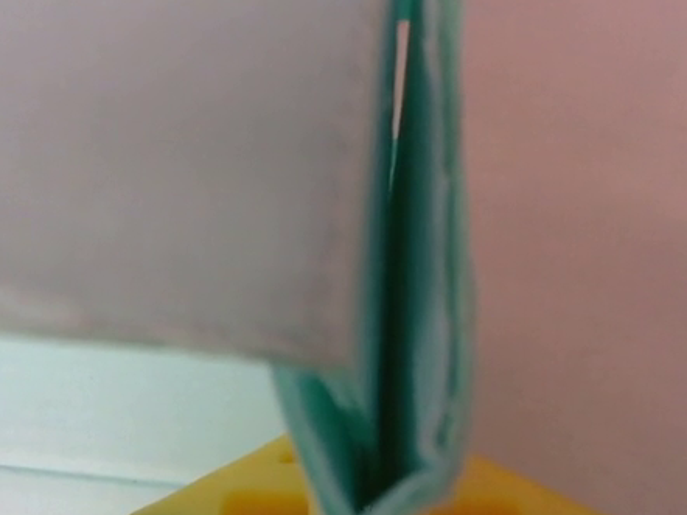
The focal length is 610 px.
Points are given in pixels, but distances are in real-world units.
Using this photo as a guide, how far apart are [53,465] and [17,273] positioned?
4.3cm

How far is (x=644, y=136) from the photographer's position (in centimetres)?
12.9

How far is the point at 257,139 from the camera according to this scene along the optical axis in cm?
13.7

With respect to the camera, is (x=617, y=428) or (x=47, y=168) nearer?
(x=617, y=428)

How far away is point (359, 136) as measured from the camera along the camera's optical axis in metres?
0.14

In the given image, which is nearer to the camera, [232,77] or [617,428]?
[617,428]

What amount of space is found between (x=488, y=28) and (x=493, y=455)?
95 mm

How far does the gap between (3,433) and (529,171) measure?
0.424ft

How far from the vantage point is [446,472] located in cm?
7.7

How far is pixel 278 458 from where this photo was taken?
81mm

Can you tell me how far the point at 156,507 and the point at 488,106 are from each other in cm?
10.6

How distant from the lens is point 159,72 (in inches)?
5.79

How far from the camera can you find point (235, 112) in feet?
0.46

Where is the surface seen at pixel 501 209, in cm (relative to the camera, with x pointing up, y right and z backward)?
(1.0, 3.4, -13.1)

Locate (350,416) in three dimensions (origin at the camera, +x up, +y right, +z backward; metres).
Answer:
(-0.023, 0.001, -0.091)

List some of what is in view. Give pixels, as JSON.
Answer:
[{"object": "box", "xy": [417, 259]}]

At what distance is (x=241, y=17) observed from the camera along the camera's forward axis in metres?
0.15
